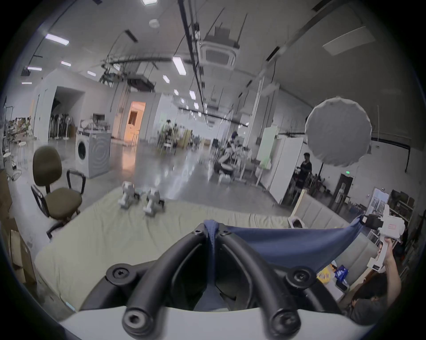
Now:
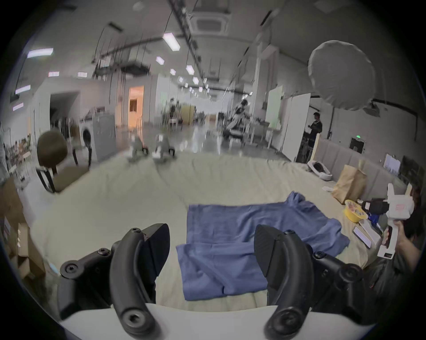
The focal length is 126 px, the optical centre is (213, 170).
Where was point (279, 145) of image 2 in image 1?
[267, 184]
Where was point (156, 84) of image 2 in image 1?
[157, 103]
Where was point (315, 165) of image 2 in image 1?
[294, 222]
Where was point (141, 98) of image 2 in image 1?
[141, 113]
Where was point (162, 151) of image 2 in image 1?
[153, 204]
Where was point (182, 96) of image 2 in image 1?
[181, 117]
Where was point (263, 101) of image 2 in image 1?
[257, 136]
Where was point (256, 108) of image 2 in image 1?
[250, 141]
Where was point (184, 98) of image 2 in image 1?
[182, 119]
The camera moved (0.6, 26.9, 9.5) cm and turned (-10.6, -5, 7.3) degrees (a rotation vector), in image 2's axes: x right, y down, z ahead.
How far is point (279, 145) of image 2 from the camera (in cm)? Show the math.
Same point in image 1: (267, 184)
Lens distortion: too large to triangulate
Estimated depth ≈ 364.5 cm
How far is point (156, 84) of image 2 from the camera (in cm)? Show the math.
Same point in image 1: (157, 103)
Lens distortion: too large to triangulate
Estimated depth ≈ 525.4 cm
